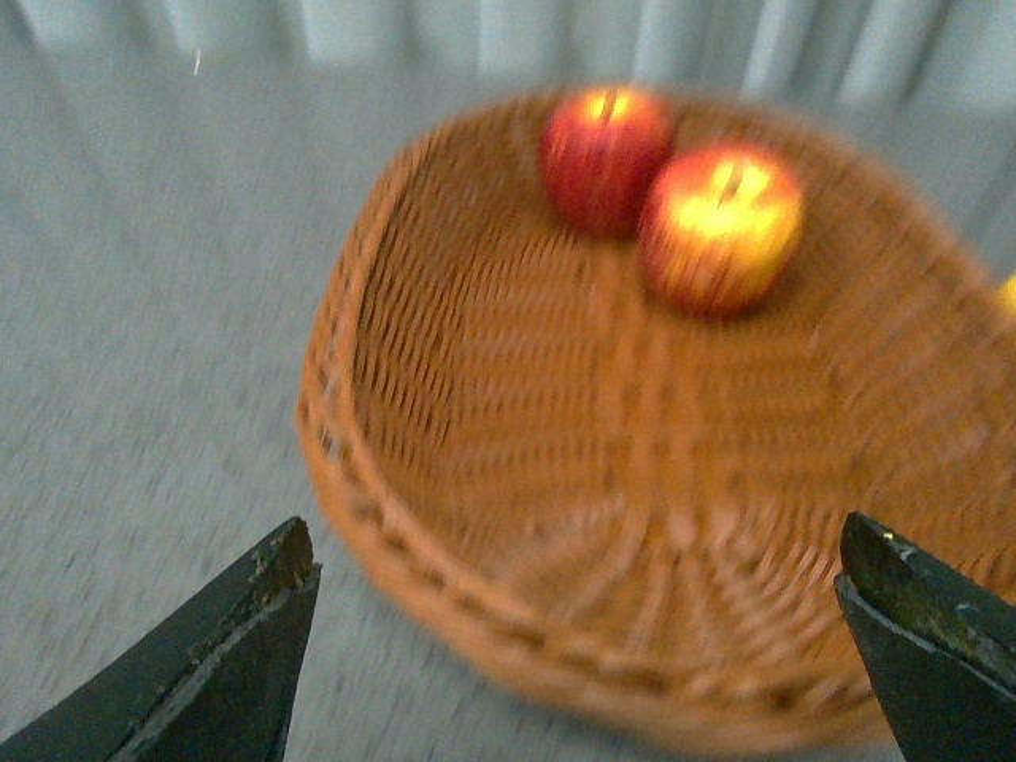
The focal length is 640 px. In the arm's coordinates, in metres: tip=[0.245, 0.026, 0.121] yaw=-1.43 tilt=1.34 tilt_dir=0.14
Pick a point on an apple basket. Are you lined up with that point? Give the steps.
Apple basket: at (597, 484)
Going straight down, the gripper lands at: (548, 661)
Gap right in the picture ≈ 0.025 m
Gap up in the picture ≈ 0.087 m
Picture right, in the arm's axes = (cos(yaw), sin(yaw)) = (cos(-1.43), sin(-1.43)) = (0.140, -0.990)
Picture up, in the arm's axes = (-sin(yaw), cos(yaw)) = (0.990, 0.140)
Move = gap right × picture right + gap up × picture up = 0.025 × (0.140, -0.990) + 0.087 × (0.990, 0.140) = (0.090, -0.013) m
New position = tip + move = (0.245, 0.026) + (0.090, -0.013) = (0.335, 0.013) m
Length of the move = √(0.090² + (-0.013)²) = 0.091 m
Lined up (within 0.02 m)? 0.091 ≥ 0.02, so no
